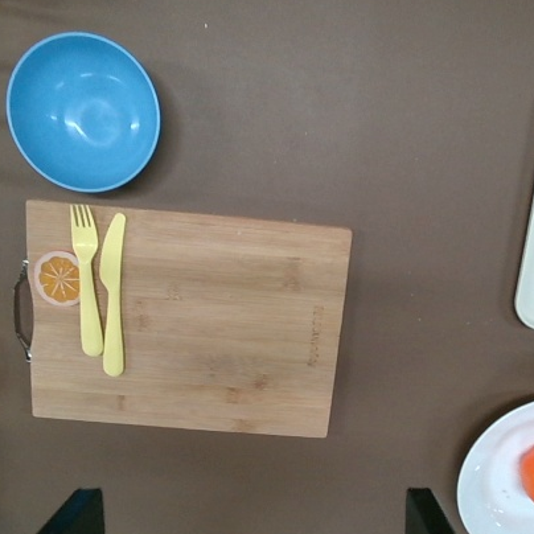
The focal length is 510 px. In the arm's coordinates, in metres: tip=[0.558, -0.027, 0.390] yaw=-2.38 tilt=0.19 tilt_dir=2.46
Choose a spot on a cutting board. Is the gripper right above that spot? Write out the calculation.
Cutting board: pixel (233, 300)
Where the gripper would land: (269, 264)
Gap right in the image ≈ -0.038 m
Gap up in the image ≈ -0.037 m
Image right, in the arm's axes = (cos(yaw), sin(yaw)) = (cos(-2.38), sin(-2.38)) = (-0.724, -0.690)
Image up, in the arm's axes = (-sin(yaw), cos(yaw)) = (0.690, -0.724)
Move = gap right × image right + gap up × image up = -0.038 × (-0.724, -0.690) + (-0.037) × (0.690, -0.724) = (0.002, 0.053) m
Goal = tip + move = (0.558, -0.027) + (0.002, 0.053) = (0.560, 0.026) m
Length of the move = √(0.002² + 0.053²) = 0.053 m
Lined up (within 0.02 m)? 0.053 ≥ 0.02, so no
